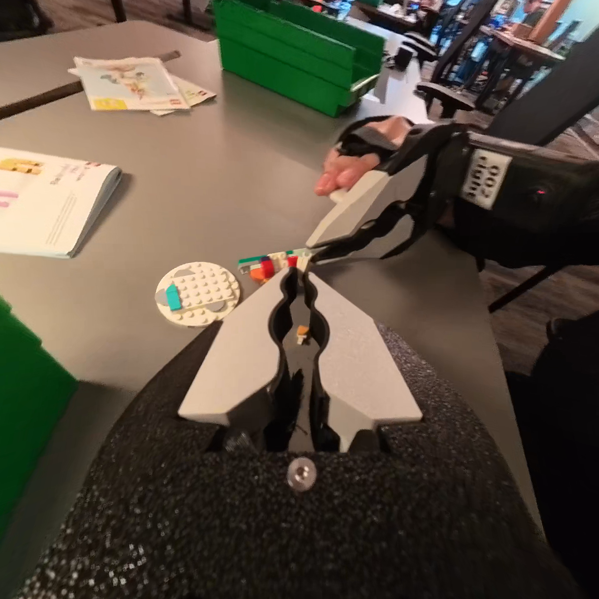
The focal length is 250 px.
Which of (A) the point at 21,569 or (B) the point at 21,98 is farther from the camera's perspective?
(B) the point at 21,98

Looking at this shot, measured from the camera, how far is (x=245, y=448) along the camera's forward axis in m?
0.057

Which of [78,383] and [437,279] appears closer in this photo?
[78,383]

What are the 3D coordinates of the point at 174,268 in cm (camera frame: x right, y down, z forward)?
(-10.9, -2.7, 22.0)

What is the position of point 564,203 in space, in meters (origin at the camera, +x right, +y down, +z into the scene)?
(0.165, -0.059, 0.156)

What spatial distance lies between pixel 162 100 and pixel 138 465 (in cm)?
49.7

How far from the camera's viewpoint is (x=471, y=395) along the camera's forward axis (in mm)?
209

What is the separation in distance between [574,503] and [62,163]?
0.485 metres

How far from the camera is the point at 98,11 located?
2.842 meters

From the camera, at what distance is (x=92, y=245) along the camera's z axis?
0.215 meters

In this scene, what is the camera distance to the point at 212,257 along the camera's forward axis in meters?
0.235

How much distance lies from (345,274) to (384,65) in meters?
1.476

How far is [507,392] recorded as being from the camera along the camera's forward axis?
217 mm

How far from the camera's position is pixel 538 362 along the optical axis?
0.262 metres

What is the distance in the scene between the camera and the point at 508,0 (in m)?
4.095

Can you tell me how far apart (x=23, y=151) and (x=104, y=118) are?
0.124 m
